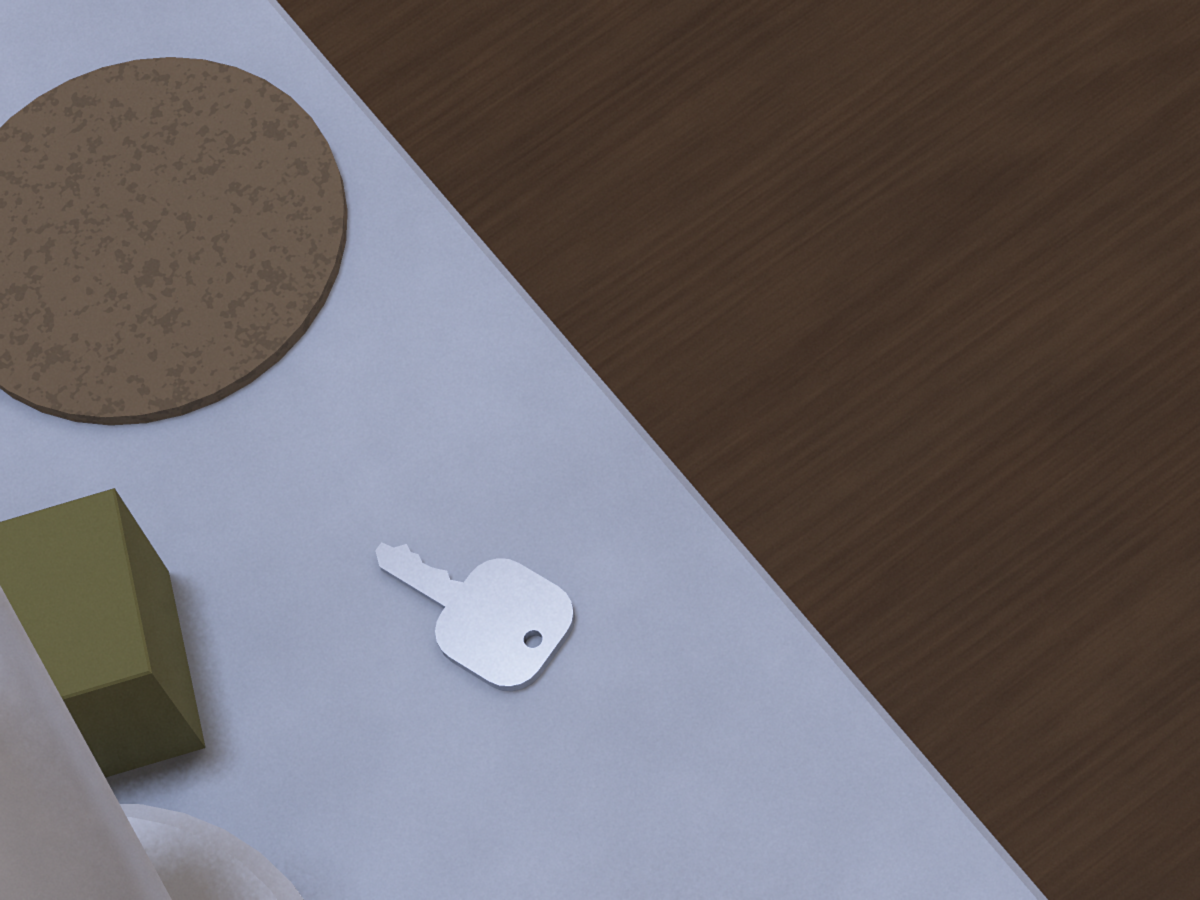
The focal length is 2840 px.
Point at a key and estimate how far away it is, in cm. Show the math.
Position in the image: (490, 615)
Edge pixels: (440, 646), (491, 560)
Apparent size = √((491 - 440)² + (646 - 560)²) = 100 px
Actual size ≈ 2.1 cm
Depth = focal length · actual size / apparent size = 2840 · 2.1 / 100 = 59.6 cm
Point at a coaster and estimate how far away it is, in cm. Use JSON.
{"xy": [160, 239], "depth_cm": 64.3}
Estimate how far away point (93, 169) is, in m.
0.654
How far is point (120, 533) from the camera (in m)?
0.567
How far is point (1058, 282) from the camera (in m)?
1.620
